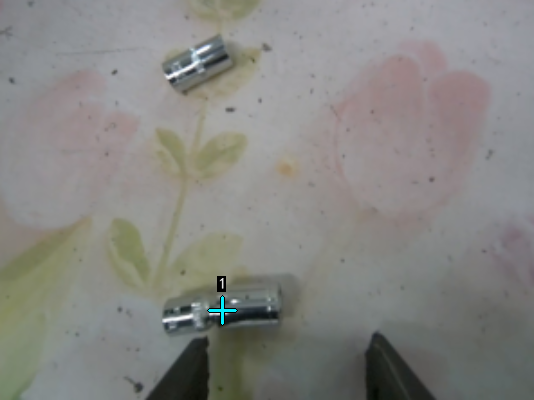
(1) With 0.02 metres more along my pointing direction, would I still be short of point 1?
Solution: No.
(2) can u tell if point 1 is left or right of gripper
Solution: Left for point 1.
